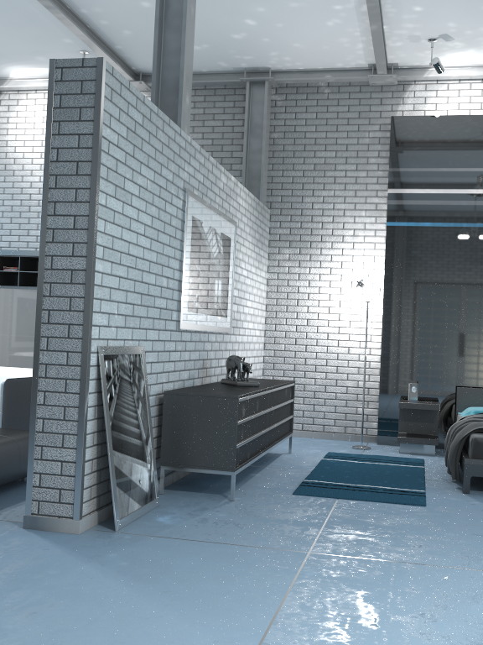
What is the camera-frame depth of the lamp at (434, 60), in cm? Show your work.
Opposite edges: (431, 38), (438, 74)
Actual span across the line of sight ≈ 35.5 cm
Apparent span = √((438 − 431)² + (74 − 38)²) = 37 px
Focal length ≈ 740 px
Distance from the camera = focal length × actual span / apparent span = 740 × 35.5 / 37 = 710.0 cm
